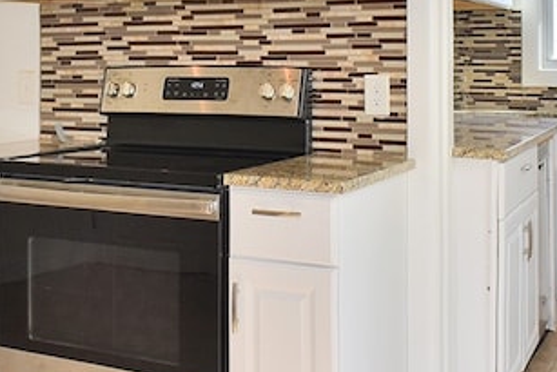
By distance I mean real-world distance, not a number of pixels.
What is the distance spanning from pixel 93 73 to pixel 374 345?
140 centimetres

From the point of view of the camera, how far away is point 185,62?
3114 millimetres

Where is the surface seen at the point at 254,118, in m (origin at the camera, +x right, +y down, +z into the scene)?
(-0.07, -0.21, 2.94)

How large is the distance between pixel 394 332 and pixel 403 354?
11 cm

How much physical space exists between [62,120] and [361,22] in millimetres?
1168

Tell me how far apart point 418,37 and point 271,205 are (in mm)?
765

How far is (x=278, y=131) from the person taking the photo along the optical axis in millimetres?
2920

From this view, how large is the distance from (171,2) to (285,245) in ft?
3.81

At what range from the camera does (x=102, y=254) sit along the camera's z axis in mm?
2581

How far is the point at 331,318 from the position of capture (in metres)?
2.30

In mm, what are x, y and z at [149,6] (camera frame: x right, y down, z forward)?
(-437, -609, 3173)

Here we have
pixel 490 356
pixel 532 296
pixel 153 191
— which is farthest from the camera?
pixel 532 296

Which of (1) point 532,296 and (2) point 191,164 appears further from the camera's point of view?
(1) point 532,296

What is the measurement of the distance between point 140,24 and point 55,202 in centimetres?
84

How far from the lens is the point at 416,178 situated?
2796mm

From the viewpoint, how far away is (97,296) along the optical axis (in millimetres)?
2607

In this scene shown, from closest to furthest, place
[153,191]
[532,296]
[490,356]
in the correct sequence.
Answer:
[153,191] < [490,356] < [532,296]

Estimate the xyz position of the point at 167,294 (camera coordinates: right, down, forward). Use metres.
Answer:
(-0.29, 0.28, 2.49)

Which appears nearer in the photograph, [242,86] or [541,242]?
[242,86]

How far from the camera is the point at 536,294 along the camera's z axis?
141 inches

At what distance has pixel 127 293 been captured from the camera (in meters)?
2.55

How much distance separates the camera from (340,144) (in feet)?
9.48

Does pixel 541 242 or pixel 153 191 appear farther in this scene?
pixel 541 242
